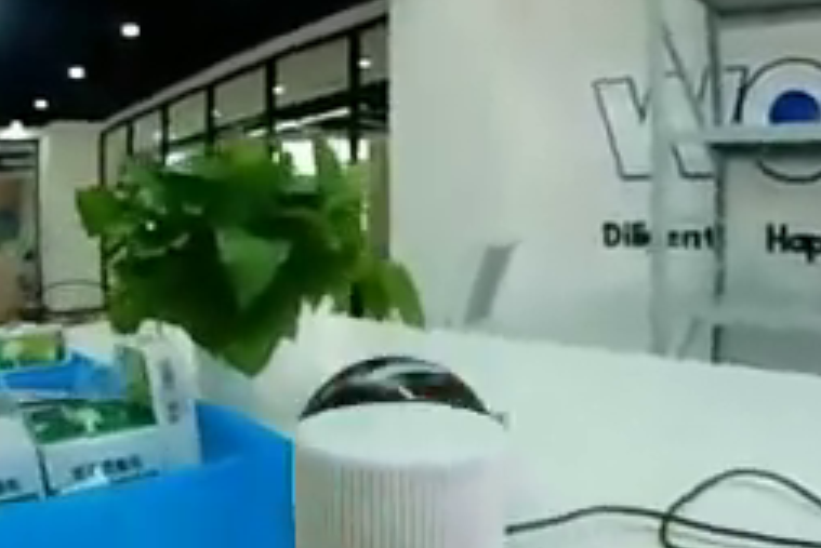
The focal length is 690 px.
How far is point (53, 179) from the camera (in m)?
5.900
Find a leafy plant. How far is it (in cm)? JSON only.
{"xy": [222, 244], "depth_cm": 59.1}
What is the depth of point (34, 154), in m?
5.756
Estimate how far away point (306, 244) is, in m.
0.644
